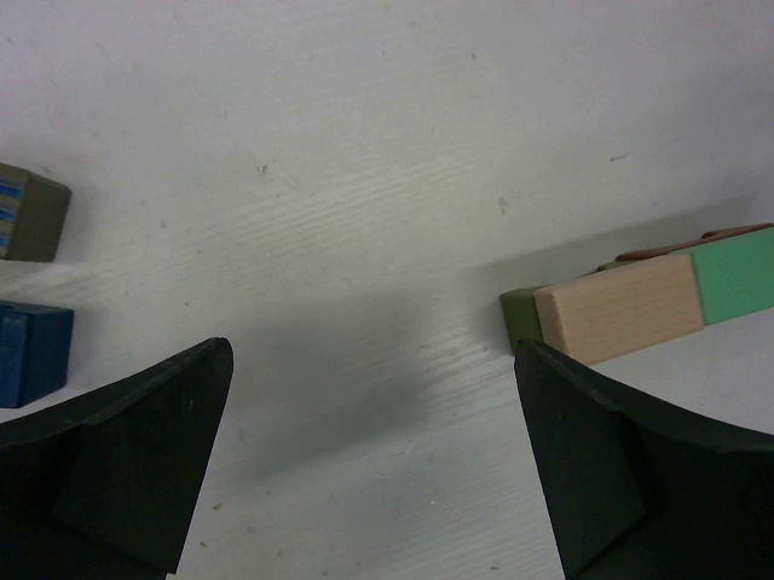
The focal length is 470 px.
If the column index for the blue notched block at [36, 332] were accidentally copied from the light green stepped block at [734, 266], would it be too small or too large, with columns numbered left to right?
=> Too large.
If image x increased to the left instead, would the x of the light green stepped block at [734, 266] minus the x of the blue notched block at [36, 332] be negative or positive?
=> Negative.
